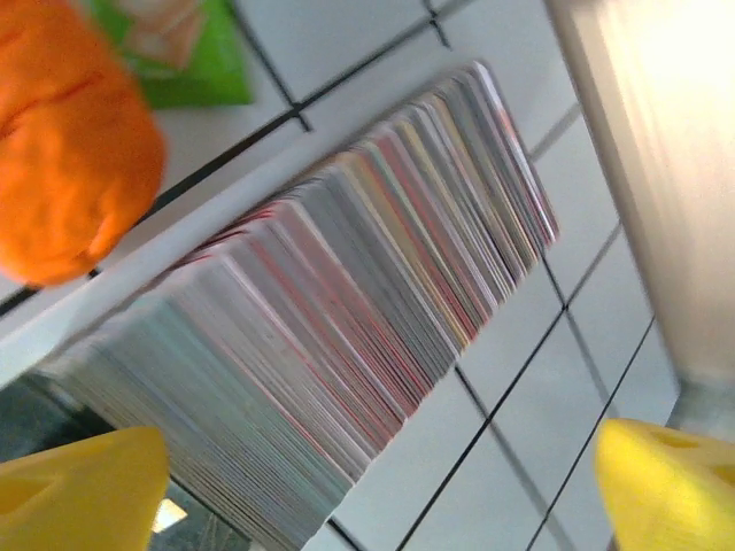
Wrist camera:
If I put my fingers on the left side of the credit cards @ (x=345, y=310), from the camera's view, are they between the credit cards @ (x=345, y=310) and the green packet @ (x=184, y=47)? -> yes
If I drag the credit cards @ (x=345, y=310) straight toward the green packet @ (x=184, y=47), which way does it move in the image, left or right? -> left
